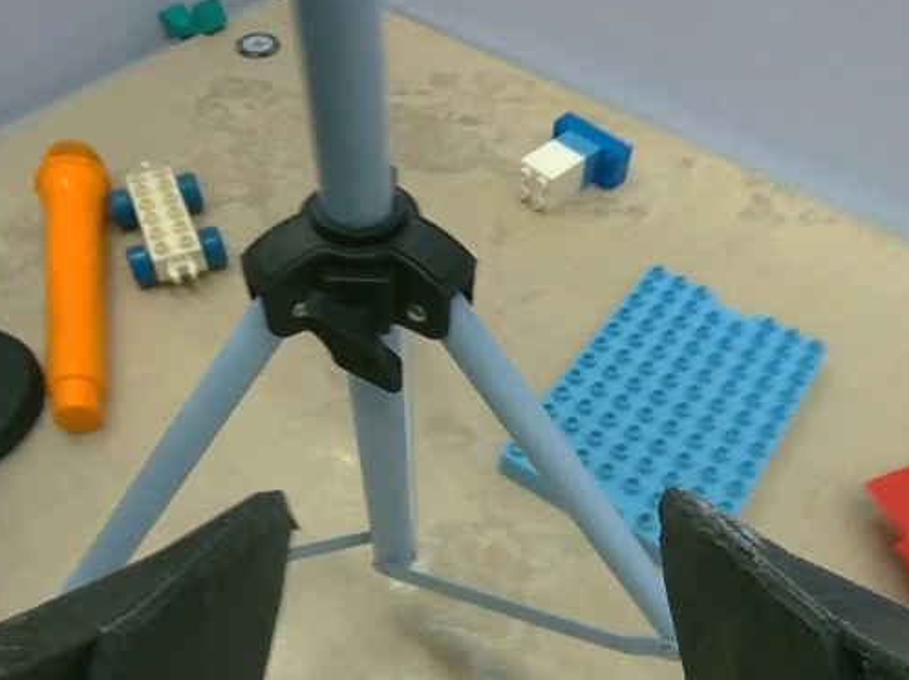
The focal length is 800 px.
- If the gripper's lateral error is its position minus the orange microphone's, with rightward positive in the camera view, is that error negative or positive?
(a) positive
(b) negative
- (a) positive
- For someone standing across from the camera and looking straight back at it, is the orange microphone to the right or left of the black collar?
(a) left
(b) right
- (b) right
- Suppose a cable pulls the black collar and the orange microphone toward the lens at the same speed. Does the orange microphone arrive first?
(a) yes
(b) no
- (b) no
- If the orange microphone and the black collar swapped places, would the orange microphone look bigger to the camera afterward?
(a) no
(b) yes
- (b) yes
